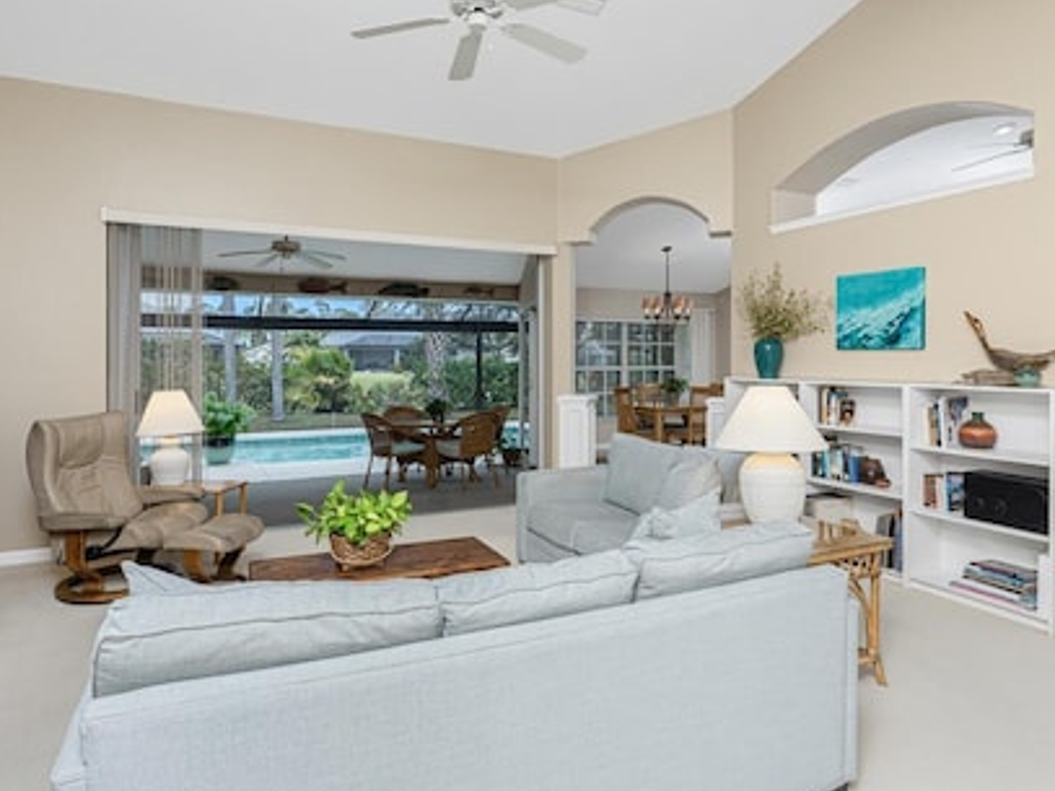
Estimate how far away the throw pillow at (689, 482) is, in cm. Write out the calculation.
Endpoints: (660, 489), (721, 489)
Physical size ~ 31.4 cm
Size in pixels = 721 - 660 = 61 px
Focal length ~ 740 px
Distance = focal length * physical size / size in pixels = 740 * 31.4 / 61 = 380.9 cm
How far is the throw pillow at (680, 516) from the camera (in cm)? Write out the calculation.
Endpoints: (628, 542), (721, 516)
Physical size ~ 33.4 cm
Size in pixels = sqrt((721 - 628)**2 + (542 - 516)**2) = 97 px
Distance = focal length * physical size / size in pixels = 740 * 33.4 / 97 = 254.8 cm
